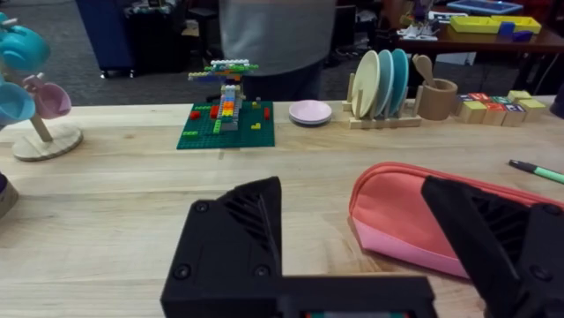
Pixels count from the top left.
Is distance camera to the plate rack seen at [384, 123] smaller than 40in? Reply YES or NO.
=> YES
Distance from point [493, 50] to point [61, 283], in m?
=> approx 1.575m
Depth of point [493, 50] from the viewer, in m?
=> Point [493, 50] sits about 1.304m away.
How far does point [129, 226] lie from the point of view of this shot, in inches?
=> 15.5in from the camera.
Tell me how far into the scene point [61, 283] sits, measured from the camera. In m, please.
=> Looks like 0.333m.
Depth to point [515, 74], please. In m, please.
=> That's 2.693m.
